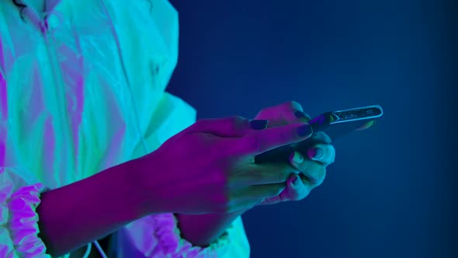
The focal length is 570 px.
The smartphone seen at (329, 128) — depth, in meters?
0.549
